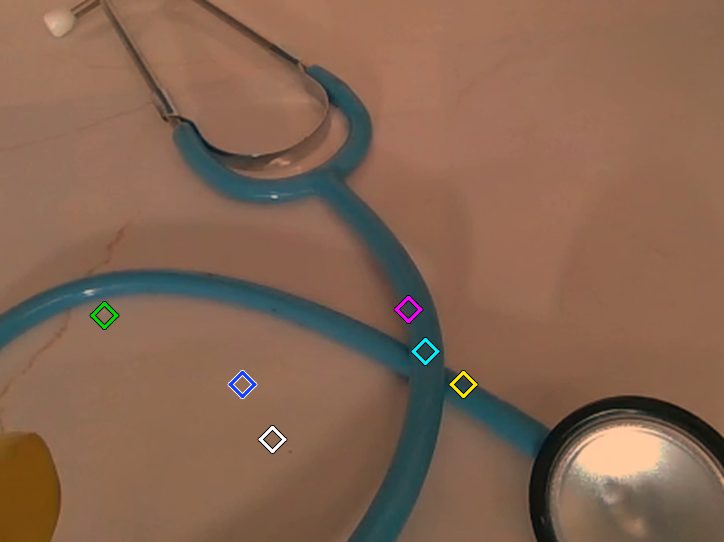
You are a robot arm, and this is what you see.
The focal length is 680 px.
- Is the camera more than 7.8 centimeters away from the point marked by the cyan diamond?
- yes
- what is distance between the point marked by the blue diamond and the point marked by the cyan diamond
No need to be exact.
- about 5 centimeters
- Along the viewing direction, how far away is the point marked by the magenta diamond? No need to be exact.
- about 18 centimeters
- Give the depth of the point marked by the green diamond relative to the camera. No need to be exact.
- about 21 centimeters
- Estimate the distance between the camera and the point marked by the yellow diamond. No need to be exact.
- about 18 centimeters
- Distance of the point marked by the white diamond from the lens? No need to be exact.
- about 18 centimeters
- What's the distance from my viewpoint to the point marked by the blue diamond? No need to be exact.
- about 19 centimeters
